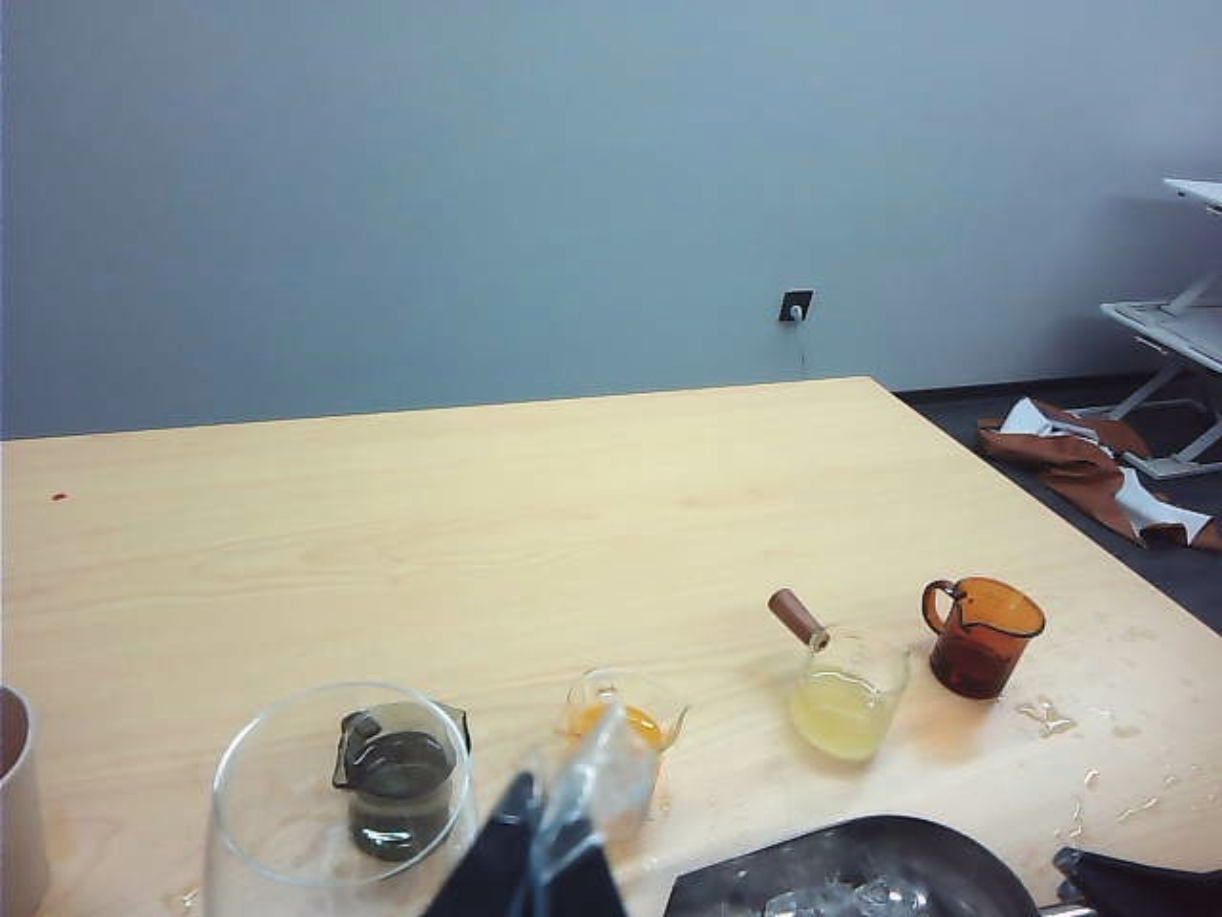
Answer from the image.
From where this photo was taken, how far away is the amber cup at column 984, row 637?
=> ~21.9 in.
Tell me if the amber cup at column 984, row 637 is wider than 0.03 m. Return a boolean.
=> True
